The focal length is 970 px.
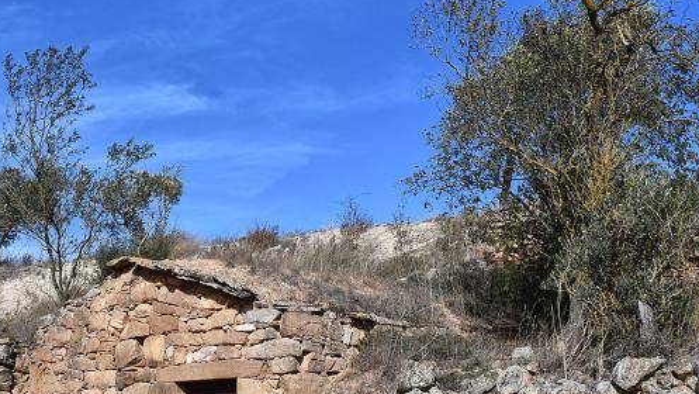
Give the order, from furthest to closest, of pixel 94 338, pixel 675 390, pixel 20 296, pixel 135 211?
1. pixel 20 296
2. pixel 135 211
3. pixel 94 338
4. pixel 675 390

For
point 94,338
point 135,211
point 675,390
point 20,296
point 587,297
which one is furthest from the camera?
point 20,296

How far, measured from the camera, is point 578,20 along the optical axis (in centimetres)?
1282

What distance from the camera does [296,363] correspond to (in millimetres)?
10590

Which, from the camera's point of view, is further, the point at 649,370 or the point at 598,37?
the point at 598,37

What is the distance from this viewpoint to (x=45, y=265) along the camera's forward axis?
23.8 metres

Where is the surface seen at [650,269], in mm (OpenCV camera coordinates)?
(3007, 736, 9908)

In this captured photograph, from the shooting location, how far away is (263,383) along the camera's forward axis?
35.0 feet

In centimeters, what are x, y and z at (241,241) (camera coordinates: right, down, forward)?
(-200, 82, 1772)

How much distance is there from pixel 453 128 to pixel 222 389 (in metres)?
4.76

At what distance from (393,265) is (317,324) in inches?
202

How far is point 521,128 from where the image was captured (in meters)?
12.3

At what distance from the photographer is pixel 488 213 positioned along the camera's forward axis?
534 inches

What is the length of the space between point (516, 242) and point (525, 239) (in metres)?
0.15

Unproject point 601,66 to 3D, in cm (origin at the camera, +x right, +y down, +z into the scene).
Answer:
(296, -153, 1182)

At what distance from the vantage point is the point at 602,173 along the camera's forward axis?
10.9 metres

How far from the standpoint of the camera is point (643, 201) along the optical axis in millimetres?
10052

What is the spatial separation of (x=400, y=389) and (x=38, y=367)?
5790 millimetres

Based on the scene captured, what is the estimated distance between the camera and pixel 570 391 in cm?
817

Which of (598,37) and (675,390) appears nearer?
(675,390)

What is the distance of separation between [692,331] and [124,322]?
22.0 ft

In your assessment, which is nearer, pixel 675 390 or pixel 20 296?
pixel 675 390

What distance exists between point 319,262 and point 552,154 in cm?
384
